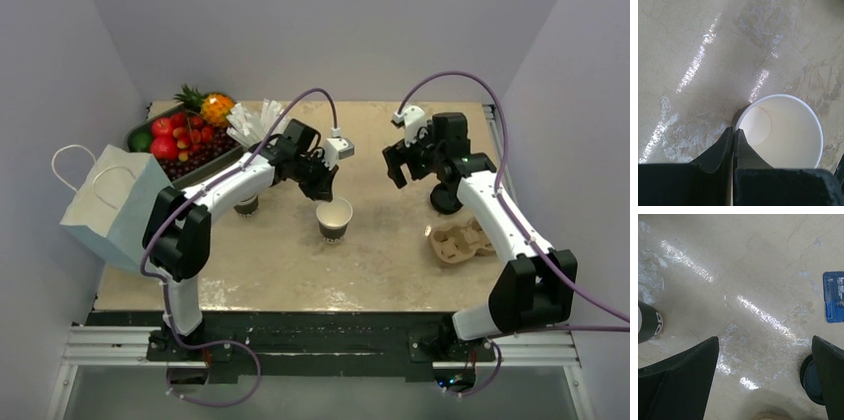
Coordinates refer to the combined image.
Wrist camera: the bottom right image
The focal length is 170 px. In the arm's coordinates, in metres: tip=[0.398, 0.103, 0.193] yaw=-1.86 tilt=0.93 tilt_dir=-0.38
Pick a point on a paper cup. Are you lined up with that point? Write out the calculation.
Paper cup: at (641, 323)
Spot straight below the gripper: (754, 333)
Gap right in the picture ≈ -0.144 m
Gap up in the picture ≈ 0.015 m
Picture right, in the arm's axes = (cos(yaw), sin(yaw)) = (cos(-1.86), sin(-1.86)) = (-0.285, -0.958)
Picture up, in the arm's axes = (-sin(yaw), cos(yaw)) = (0.958, -0.285)
Move = gap right * picture right + gap up * picture up = -0.144 * (-0.285, -0.958) + 0.015 * (0.958, -0.285) = (0.055, 0.134) m
Target = tip + move = (0.398, 0.103) + (0.055, 0.134) = (0.453, 0.237) m
Distance to move = sqrt(0.055^2 + 0.134^2) = 0.145 m
Lined up (within 0.02 m)? 0.145 >= 0.02, so no
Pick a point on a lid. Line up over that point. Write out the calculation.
Lid: at (809, 379)
Spot straight below the gripper: (754, 333)
Gap right in the picture ≈ 0.099 m
Gap up in the picture ≈ -0.082 m
Picture right, in the arm's axes = (cos(yaw), sin(yaw)) = (cos(-1.86), sin(-1.86)) = (-0.285, -0.958)
Picture up, in the arm's axes = (-sin(yaw), cos(yaw)) = (0.958, -0.285)
Move = gap right * picture right + gap up * picture up = 0.099 * (-0.285, -0.958) + (-0.082) * (0.958, -0.285) = (-0.107, -0.071) m
Target = tip + move = (0.398, 0.103) + (-0.107, -0.071) = (0.291, 0.032) m
Distance to move = sqrt((-0.107)^2 + (-0.071)^2) = 0.128 m
Lined up before the move (within 0.02 m)? 0.128 >= 0.02, so no
